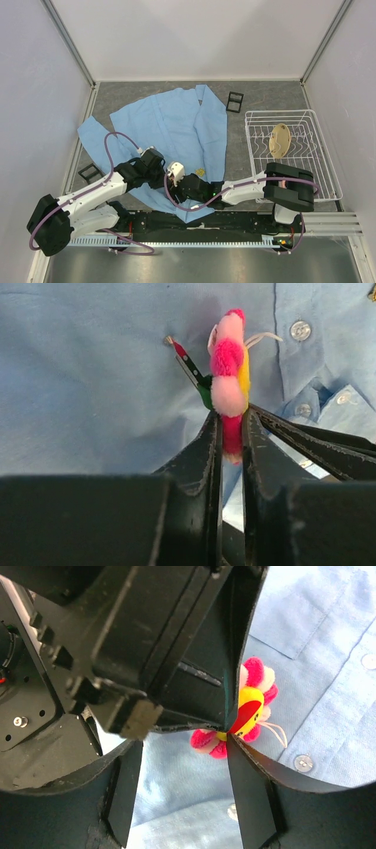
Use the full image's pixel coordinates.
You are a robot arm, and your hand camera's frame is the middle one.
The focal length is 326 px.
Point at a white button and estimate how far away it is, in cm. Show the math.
Location: (300, 330)
Edges: (293, 338), (307, 323)
Size in pixels = √((307 − 293)² + (338 − 323)²) = 21 px
True size ≈ 1.2 cm
Distance from the camera = focal length × true size ÷ size in pixels = 326 × 1.2 ÷ 21 = 18.6 cm
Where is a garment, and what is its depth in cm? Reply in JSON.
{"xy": [91, 301], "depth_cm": 13.3}
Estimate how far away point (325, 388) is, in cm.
22.4
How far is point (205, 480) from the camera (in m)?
0.08
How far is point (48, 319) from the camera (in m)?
0.13
